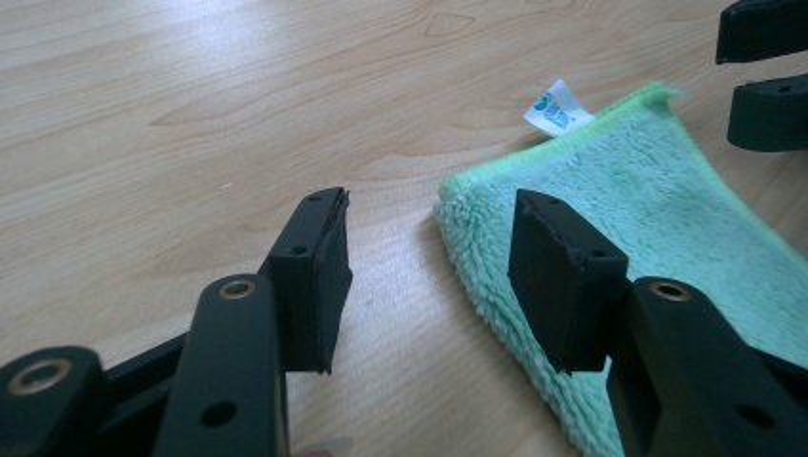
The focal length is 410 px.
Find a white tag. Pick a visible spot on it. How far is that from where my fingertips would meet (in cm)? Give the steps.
Where the fingertips would meet: pixel (441, 252), depth ≈ 11.2 cm
White tag: pixel (557, 107), depth ≈ 16.5 cm
Forward = object depth - fingertip depth = 16.5 - 11.2 = 5.3 cm
Right of the fingertips ≈ 5.2 cm
Down from the fingertips ≈ -5.5 cm
Straight-line distance = √(forward² + right² + down²) = √(5.3² + 5.2² + (-5.5)²) = 9.2 cm
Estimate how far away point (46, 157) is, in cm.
13.6
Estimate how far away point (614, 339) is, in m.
0.08
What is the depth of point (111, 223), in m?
0.13
